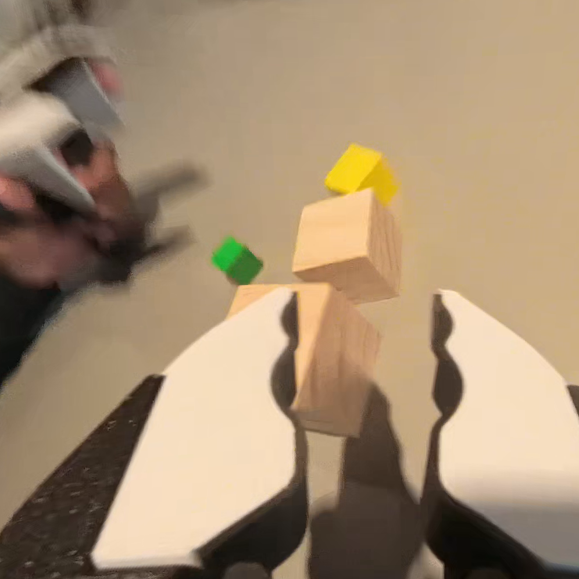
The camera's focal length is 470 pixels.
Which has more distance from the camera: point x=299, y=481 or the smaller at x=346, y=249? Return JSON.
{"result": "smaller at x=346, y=249"}
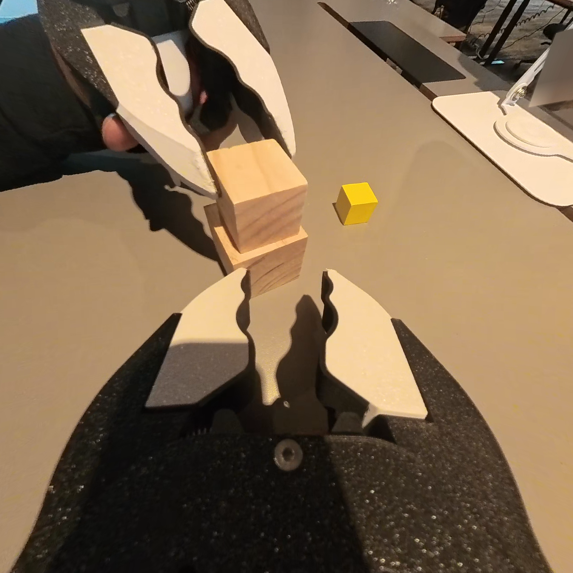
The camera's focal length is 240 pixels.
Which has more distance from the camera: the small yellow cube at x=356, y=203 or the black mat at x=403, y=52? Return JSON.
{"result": "black mat"}
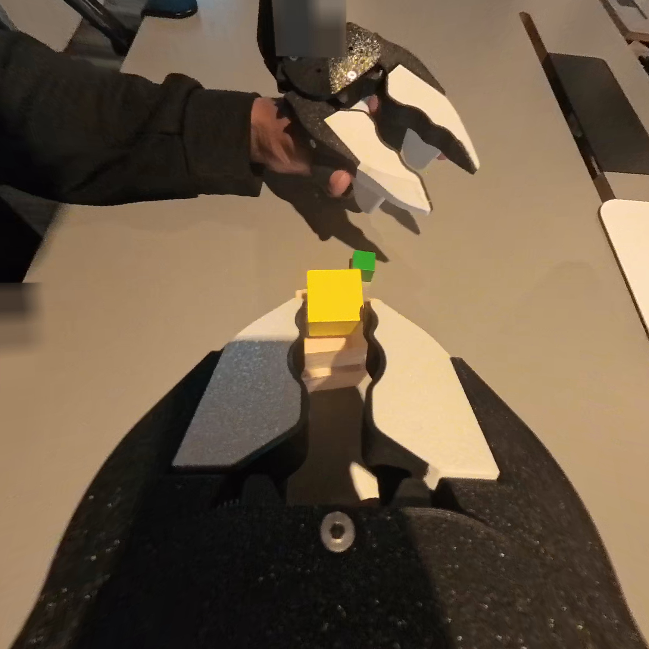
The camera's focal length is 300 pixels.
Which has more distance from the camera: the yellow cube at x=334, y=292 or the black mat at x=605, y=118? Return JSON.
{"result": "black mat"}
